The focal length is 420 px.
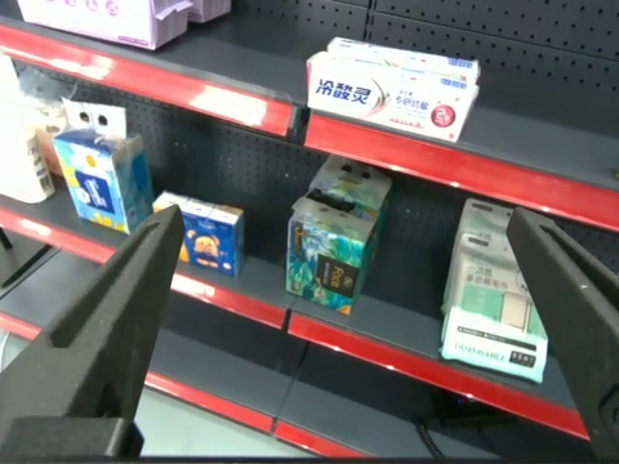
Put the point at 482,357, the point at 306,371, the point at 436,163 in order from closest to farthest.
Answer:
1. the point at 436,163
2. the point at 482,357
3. the point at 306,371

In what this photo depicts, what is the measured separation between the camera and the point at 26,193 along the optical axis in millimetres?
893

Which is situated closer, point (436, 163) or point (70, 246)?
point (436, 163)

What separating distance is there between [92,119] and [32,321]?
2.035 feet

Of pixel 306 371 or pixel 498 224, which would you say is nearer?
pixel 498 224

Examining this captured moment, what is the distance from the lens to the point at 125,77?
564 mm

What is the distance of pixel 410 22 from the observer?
68.4 centimetres

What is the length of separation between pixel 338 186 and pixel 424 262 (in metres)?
0.29

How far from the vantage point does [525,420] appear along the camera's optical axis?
3.332ft

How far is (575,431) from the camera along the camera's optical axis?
682 millimetres

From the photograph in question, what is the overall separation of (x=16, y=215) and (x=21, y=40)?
0.42 metres

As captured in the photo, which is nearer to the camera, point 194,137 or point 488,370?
point 488,370

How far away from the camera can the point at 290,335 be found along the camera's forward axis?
3.746 feet

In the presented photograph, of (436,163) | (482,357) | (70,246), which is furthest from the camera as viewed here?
(70,246)

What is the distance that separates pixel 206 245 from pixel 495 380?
1.833ft

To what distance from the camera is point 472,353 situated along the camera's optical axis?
0.71 m

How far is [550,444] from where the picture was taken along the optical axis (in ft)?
3.27

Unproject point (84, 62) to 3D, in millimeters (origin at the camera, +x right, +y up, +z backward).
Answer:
(-301, 227, -573)

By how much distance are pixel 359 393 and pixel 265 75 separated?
80.1 cm

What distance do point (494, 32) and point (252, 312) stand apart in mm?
622

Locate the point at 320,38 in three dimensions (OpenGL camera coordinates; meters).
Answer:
(0.020, 0.324, -0.711)

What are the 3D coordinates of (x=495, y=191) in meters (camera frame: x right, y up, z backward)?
(0.217, 0.047, -0.484)

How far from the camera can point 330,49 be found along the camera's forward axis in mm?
541
